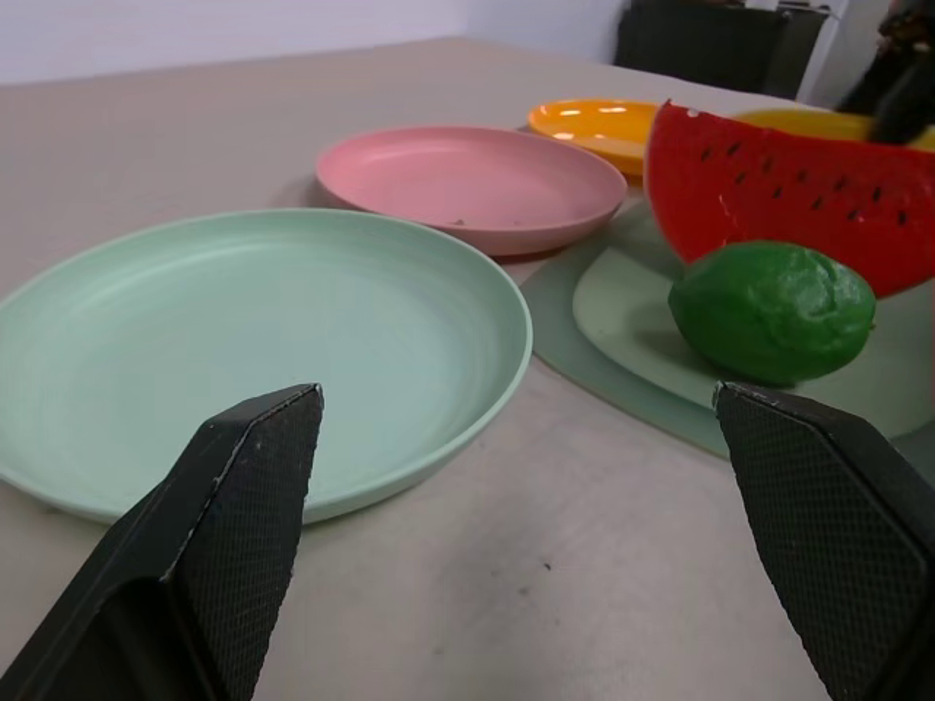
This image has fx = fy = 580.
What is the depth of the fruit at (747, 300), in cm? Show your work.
Physical size ≈ 6.6 cm
Endpoints: (685, 274), (863, 348)
Size in the image = √((863 − 685)² + (348 − 274)²) = 193 px
Distance = focal length × physical size ÷ size in the image = 580 × 6.6 ÷ 193 = 19.8 cm
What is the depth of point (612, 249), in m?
0.315
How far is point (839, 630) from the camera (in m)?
0.068
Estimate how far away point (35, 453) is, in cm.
16.5
